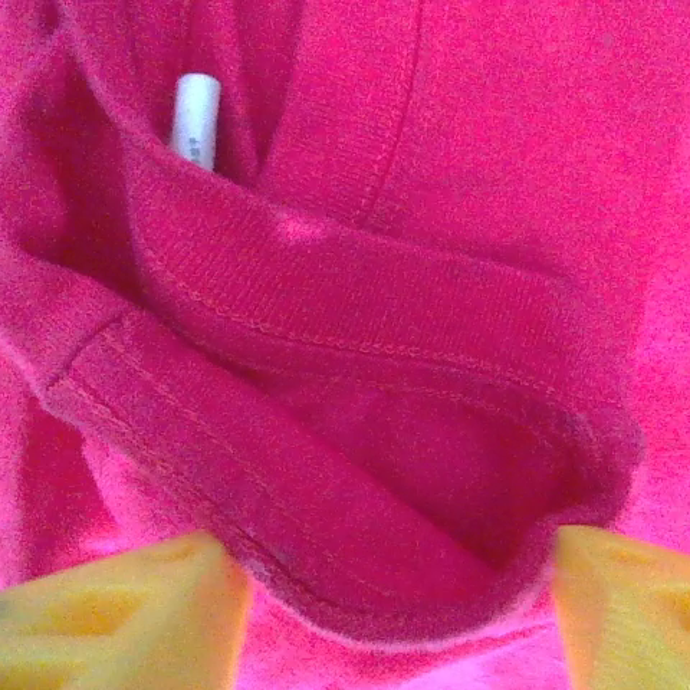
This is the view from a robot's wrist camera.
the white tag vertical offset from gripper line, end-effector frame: 6.5 centimetres up
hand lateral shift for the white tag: 3.6 centimetres to the left
